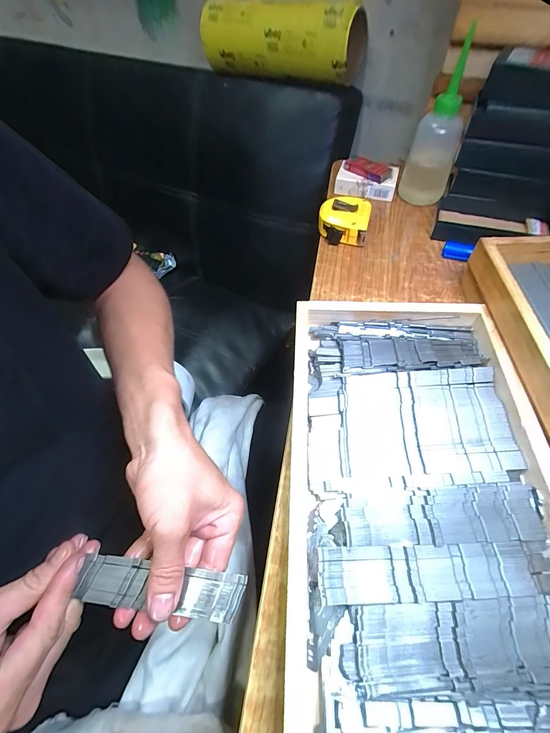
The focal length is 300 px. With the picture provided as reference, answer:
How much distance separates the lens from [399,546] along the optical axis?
0.629ft

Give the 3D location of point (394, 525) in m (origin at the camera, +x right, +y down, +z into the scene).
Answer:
(0.086, 0.115, 0.200)

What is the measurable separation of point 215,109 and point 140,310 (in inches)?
26.55

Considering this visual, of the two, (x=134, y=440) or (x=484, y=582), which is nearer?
(x=484, y=582)

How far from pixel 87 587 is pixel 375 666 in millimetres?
208

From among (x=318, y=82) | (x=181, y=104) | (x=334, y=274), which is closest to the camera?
(x=334, y=274)

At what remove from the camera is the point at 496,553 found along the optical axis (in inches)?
7.26

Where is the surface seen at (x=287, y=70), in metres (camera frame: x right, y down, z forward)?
(0.030, -0.598, 0.672)

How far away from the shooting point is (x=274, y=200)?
2.530 feet

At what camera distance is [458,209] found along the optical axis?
44.0 cm

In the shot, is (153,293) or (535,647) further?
(153,293)

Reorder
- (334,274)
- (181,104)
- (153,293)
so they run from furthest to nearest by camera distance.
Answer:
(181,104) > (334,274) > (153,293)

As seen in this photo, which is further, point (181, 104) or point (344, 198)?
point (181, 104)

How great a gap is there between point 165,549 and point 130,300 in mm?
231

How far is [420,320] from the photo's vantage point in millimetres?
312

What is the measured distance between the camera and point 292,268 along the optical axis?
879 mm

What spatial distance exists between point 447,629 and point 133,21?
4.395ft

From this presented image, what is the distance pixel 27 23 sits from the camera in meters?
1.089

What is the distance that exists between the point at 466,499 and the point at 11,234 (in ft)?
1.228

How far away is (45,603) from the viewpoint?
0.199 metres

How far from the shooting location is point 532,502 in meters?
0.203

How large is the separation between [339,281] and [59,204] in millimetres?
277

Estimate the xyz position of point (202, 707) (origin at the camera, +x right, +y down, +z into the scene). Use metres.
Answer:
(-0.071, 0.340, 0.271)
